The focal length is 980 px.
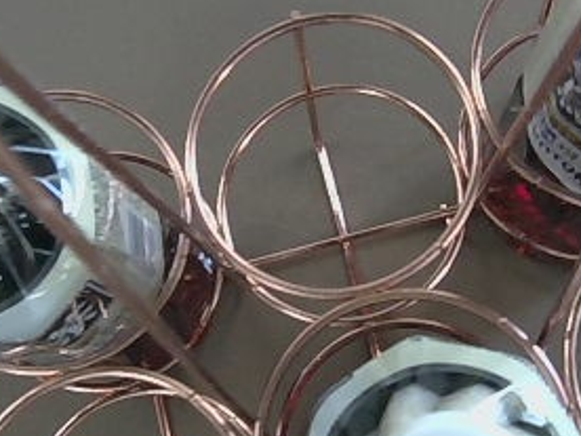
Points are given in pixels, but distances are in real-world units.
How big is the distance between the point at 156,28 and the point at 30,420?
0.177m

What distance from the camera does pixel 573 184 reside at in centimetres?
28.8

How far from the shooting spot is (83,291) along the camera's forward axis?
234 millimetres

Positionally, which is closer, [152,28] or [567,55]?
[567,55]

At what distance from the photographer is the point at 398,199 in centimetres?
40.5

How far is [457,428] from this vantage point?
6.56 inches

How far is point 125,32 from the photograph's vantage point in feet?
1.430

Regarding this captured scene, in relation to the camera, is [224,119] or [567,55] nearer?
[567,55]

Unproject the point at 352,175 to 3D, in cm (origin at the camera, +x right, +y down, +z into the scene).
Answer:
(2.6, -1.7, 41.0)

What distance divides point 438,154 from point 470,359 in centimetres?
21.9

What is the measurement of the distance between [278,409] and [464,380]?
197mm

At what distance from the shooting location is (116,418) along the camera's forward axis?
39.2 cm

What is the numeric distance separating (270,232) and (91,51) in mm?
116

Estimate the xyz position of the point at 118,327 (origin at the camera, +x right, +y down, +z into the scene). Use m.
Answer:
(-0.047, 0.030, 0.268)

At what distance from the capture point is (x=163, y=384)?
27.7 centimetres

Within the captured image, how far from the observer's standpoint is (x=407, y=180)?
40.7 cm

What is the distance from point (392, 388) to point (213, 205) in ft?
0.728

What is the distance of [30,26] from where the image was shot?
0.442 metres

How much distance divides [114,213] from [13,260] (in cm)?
3.3

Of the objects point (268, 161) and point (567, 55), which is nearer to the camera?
point (567, 55)

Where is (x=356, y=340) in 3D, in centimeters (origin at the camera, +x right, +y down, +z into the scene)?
(2.6, 4.9, 38.7)
